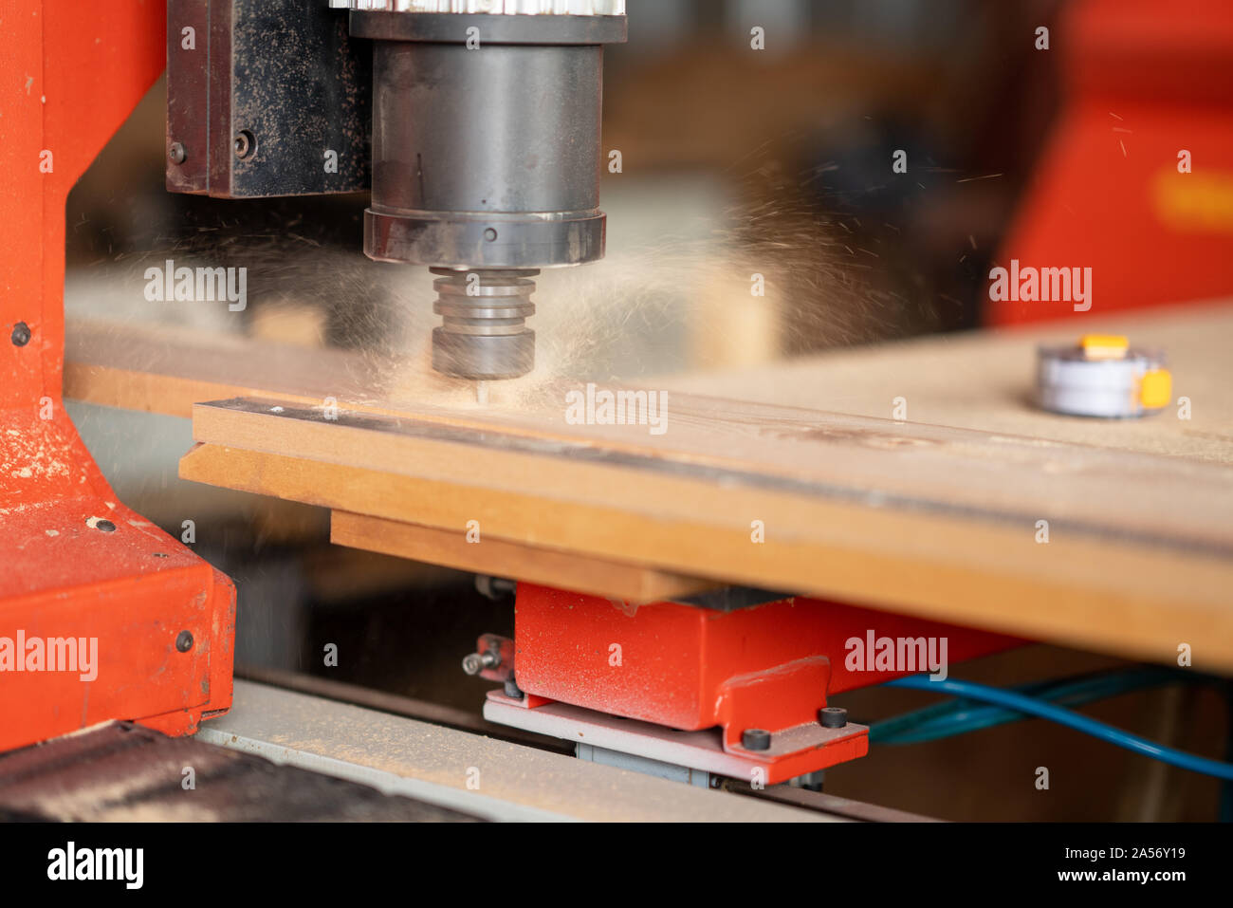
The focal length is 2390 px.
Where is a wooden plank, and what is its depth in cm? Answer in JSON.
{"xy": [510, 559], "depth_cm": 110.8}
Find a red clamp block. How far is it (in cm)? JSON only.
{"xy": [707, 676], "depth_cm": 113.7}
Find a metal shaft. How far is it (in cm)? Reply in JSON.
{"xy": [487, 167], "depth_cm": 120.5}
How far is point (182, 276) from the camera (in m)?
1.394
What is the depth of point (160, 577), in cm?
117.4
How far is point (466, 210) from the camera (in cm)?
121.3
